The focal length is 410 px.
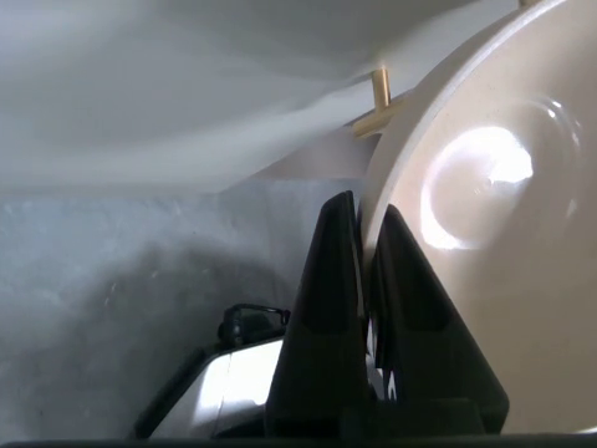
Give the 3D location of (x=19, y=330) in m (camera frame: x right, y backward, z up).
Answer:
(-0.415, -0.632, -0.159)

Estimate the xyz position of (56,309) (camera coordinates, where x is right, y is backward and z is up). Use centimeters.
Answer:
(-37.3, -65.3, -13.2)

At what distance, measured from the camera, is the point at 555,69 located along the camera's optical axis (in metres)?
0.127

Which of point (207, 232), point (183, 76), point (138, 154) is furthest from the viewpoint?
point (207, 232)

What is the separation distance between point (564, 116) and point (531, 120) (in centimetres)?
1.2

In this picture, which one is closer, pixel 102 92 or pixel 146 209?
pixel 102 92

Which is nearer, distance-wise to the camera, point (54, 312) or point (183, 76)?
point (183, 76)

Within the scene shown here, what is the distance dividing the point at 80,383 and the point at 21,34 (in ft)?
2.244

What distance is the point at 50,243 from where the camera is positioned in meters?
0.652

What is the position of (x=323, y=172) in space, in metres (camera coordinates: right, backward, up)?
(0.046, -0.735, 0.093)

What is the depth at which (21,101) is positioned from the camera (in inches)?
6.65

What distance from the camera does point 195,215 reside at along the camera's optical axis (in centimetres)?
75.4

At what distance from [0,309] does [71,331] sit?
3.87 inches

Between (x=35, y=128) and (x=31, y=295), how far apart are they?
0.535 m

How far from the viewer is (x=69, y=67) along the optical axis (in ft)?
0.470

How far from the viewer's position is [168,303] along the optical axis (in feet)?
2.388

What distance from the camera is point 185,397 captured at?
503mm

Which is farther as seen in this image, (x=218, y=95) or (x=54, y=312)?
(x=54, y=312)

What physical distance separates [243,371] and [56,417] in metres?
0.343

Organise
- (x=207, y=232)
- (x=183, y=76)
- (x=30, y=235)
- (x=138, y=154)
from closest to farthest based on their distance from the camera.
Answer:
(x=183, y=76) → (x=138, y=154) → (x=30, y=235) → (x=207, y=232)

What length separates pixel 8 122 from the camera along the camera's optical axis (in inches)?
7.62

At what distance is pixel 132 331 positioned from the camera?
0.701 m

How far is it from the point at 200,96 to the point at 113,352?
62.2 cm
